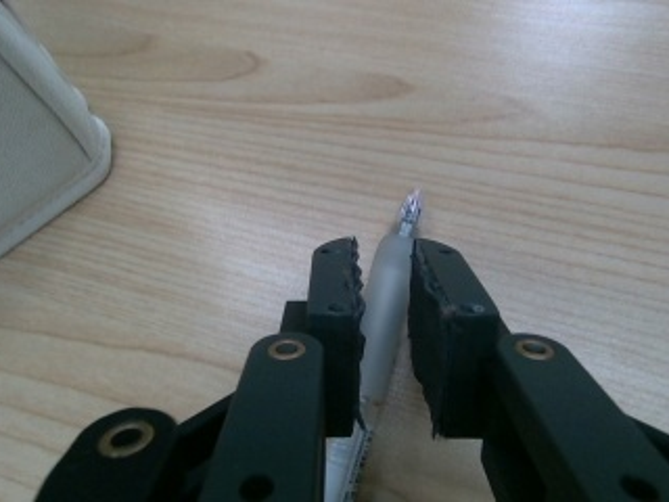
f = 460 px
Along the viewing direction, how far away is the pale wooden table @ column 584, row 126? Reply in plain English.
Looks like 0.130 metres.
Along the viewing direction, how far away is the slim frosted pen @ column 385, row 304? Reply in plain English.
Looks like 0.093 metres.
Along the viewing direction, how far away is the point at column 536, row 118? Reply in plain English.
Looks like 0.133 metres.
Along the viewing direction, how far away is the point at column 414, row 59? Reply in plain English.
Looks like 0.146 metres.
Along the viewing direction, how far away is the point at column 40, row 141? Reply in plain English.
Looks like 0.114 metres.
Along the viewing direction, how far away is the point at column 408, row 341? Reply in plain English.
Looks like 0.094 metres.
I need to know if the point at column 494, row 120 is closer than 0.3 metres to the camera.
Yes.
